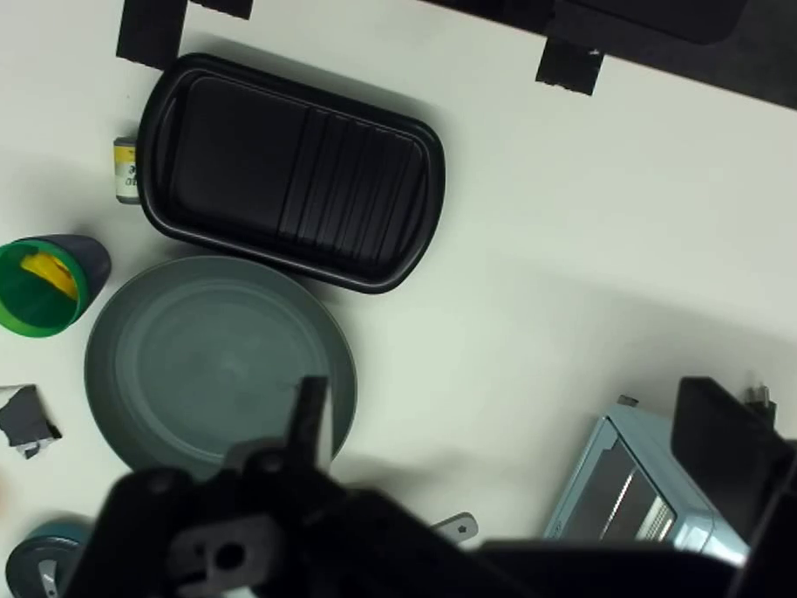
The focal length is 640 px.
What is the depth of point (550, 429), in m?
0.65
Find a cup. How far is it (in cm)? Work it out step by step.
Position in the image: (18, 300)
Edge pixels: (39, 235), (52, 335)
Apparent size = √((52 - 39)² + (335 - 235)²) = 101 px
Real size ≈ 8.3 cm
Depth = focal length × real size / apparent size = 640 × 8.3 / 101 = 52.6 cm
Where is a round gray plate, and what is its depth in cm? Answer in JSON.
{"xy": [226, 358], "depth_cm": 62.1}
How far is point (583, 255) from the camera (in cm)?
59.3
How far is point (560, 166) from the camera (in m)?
0.57
